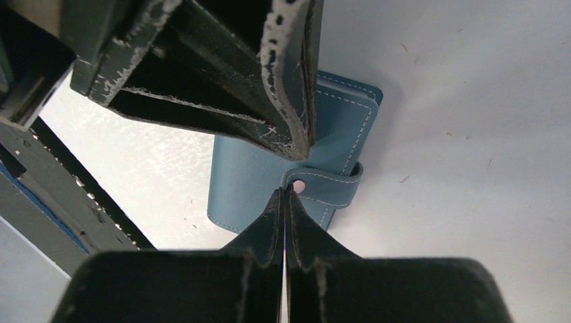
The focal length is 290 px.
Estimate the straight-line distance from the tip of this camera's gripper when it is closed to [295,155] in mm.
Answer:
33

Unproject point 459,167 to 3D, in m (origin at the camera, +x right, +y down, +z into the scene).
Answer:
(0.089, 0.003, 0.150)

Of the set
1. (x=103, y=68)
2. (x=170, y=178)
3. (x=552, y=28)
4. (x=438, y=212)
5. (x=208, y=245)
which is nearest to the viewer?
(x=103, y=68)

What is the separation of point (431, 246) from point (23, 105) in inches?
7.91

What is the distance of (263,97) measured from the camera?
0.086 metres

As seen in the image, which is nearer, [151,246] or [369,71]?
[369,71]

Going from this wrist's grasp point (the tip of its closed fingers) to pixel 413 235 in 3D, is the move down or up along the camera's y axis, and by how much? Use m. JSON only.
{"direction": "down", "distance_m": 0.029}

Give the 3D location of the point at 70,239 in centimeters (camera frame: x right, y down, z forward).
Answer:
(-19.9, 7.2, 26.3)

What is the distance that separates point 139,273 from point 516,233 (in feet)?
0.651

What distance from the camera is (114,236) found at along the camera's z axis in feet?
0.821

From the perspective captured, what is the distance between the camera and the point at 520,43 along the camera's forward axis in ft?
0.381

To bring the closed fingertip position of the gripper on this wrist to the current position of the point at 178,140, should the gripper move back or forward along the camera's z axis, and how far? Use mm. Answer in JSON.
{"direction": "forward", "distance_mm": 32}

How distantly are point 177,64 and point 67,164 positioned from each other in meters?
0.194

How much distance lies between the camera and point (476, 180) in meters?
0.151

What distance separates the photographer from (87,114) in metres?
0.187

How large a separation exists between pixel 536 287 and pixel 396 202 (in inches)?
4.24

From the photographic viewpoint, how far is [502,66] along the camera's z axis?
0.122 metres

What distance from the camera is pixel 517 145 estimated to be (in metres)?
0.137

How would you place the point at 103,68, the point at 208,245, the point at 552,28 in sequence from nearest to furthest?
the point at 103,68 < the point at 552,28 < the point at 208,245

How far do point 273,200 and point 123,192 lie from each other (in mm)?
152

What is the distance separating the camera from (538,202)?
15.0 cm

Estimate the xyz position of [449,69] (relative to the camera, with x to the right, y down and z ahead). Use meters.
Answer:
(0.071, -0.041, 0.127)

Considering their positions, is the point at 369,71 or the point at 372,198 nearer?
the point at 369,71

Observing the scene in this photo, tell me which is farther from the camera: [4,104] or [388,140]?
[388,140]

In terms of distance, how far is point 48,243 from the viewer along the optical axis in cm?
27.5

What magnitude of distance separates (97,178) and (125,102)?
0.161 metres

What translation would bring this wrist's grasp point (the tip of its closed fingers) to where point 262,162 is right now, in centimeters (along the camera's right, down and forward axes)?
(-1.1, -1.6, 0.0)
